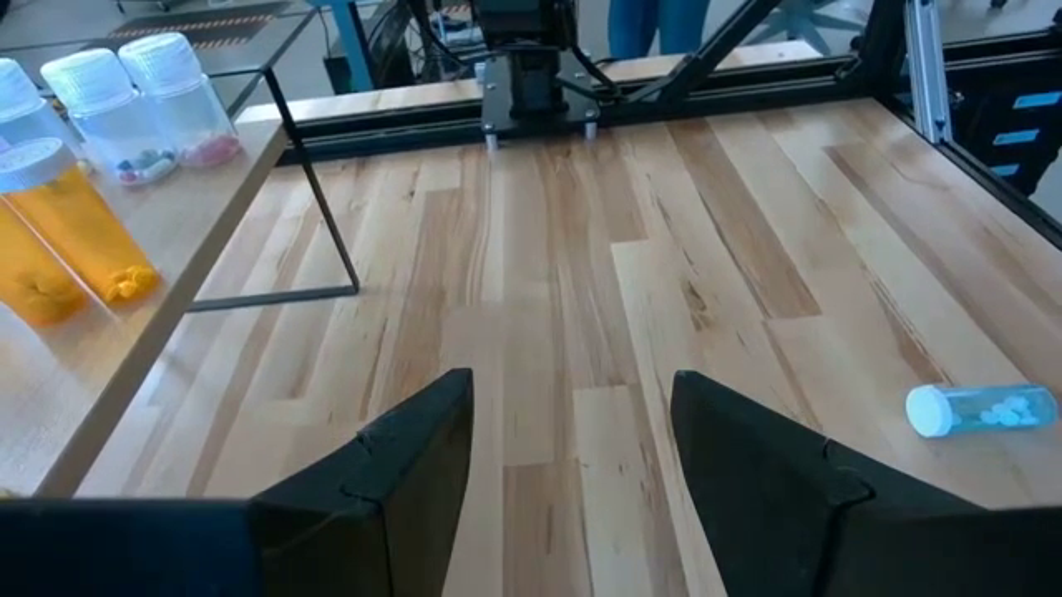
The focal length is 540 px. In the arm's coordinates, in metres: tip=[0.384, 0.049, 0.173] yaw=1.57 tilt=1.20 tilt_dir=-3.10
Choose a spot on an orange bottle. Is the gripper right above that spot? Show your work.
Orange bottle: pixel (50, 191)
Where the gripper would land: below the picture
Gap right in the picture ~ -0.177 m
Gap up in the picture ~ 0.094 m
Picture right, in the arm's axes = (cos(yaw), sin(yaw)) = (cos(1.57), sin(1.57)) = (0.001, 1.000)
Picture up, in the arm's axes = (-sin(yaw), cos(yaw)) = (-1.000, 0.001)
Move = gap right * picture right + gap up * picture up = -0.177 * (0.001, 1.000) + 0.094 * (-1.000, 0.001) = (-0.094, -0.177) m
Goal = tip + move = (0.384, 0.049) + (-0.094, -0.177) = (0.290, -0.128) m
Length of the move = sqrt((-0.094)**2 + (-0.177)**2) = 0.200 m
Lined up (within 0.02 m)? 0.200 >= 0.02, so no
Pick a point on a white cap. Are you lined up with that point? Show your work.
White cap: pixel (87, 77)
Where the gripper would land: below the picture
Gap right in the picture ~ -0.223 m
Gap up in the picture ~ 0.194 m
Picture right, in the arm's axes = (cos(yaw), sin(yaw)) = (cos(1.57), sin(1.57)) = (0.001, 1.000)
Picture up, in the arm's axes = (-sin(yaw), cos(yaw)) = (-1.000, 0.001)
Move = gap right * picture right + gap up * picture up = -0.223 * (0.001, 1.000) + 0.194 * (-1.000, 0.001) = (-0.194, -0.223) m
Goal = tip + move = (0.384, 0.049) + (-0.194, -0.223) = (0.190, -0.174) m
Length of the move = sqrt((-0.194)**2 + (-0.223)**2) = 0.296 m
Lined up (within 0.02 m)? 0.296 >= 0.02, so no
